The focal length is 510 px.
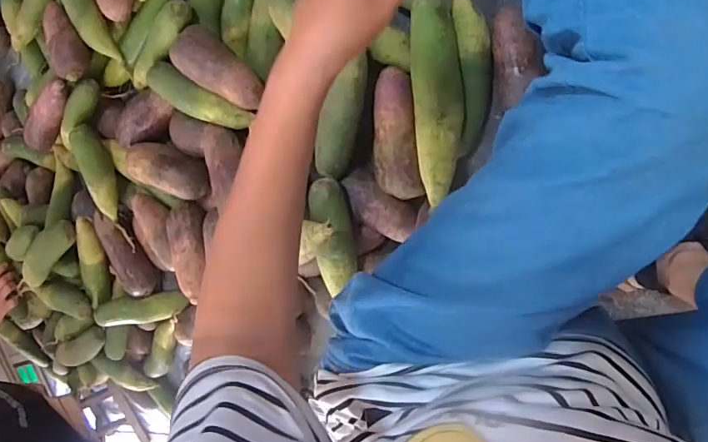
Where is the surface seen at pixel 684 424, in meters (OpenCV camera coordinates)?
(0.269, 0.183, 0.346)

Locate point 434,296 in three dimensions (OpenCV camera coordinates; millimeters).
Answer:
(53, 50, 337)

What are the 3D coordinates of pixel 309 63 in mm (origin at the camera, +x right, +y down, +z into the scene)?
(-31, -99, 318)

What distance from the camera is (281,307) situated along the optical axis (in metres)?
0.351

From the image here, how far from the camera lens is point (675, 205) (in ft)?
0.771

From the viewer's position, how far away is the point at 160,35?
2.246ft

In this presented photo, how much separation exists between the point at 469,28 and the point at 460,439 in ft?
1.605

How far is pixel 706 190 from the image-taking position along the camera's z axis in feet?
0.760

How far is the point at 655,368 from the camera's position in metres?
0.365

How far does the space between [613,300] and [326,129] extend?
0.407m

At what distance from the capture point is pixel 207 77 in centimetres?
64.9

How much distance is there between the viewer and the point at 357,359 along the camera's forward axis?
414 mm

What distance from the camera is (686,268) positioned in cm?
52.3

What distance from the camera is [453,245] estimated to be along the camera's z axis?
0.329m
